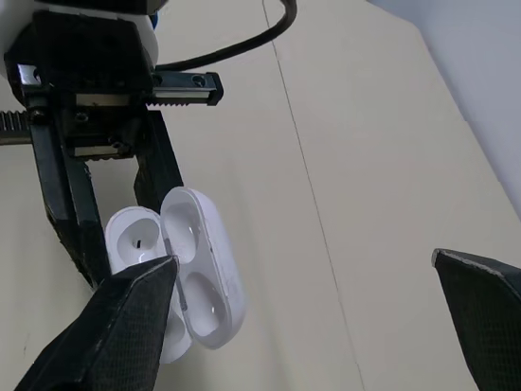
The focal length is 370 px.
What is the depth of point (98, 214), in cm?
13.1
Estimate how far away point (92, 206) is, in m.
0.130
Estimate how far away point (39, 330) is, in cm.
19.9
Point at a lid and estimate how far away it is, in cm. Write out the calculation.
Position in the image: (210, 288)
Edge pixels: (183, 188), (223, 343)
Size in pixels = sqrt((223 - 183)^2 + (343 - 188)^2) = 160 px
Actual size ≈ 4.7 cm
Distance = focal length * actual size / size in pixels = 370 * 4.7 / 160 = 10.9 cm
